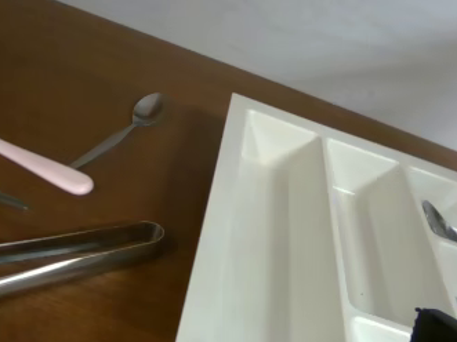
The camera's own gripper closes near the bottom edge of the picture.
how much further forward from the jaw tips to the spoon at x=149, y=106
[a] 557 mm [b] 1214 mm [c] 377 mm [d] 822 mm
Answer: c
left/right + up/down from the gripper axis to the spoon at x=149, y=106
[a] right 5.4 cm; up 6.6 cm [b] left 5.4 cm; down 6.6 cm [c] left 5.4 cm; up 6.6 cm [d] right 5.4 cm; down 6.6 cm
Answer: b
